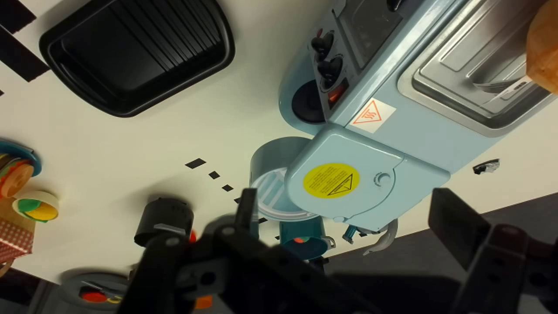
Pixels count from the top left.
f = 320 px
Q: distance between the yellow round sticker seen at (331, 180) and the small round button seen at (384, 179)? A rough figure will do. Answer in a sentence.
I'd say 60 millimeters.
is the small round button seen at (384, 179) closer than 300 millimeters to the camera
no
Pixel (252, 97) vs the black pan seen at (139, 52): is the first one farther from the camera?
yes
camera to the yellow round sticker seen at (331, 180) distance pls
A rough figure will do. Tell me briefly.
366 millimeters or so.
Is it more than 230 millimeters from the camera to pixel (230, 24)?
yes
